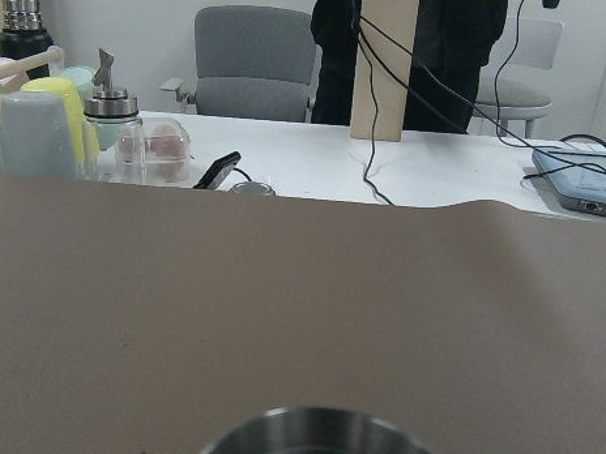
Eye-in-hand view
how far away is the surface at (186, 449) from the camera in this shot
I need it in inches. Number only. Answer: 10.2
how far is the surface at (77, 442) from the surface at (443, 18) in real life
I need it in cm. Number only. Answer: 130.6
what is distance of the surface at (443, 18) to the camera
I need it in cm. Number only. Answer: 136.9
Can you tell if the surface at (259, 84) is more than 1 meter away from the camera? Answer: Yes.
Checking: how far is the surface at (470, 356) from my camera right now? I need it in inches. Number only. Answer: 13.3
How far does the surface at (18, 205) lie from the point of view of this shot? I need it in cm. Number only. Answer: 48.8
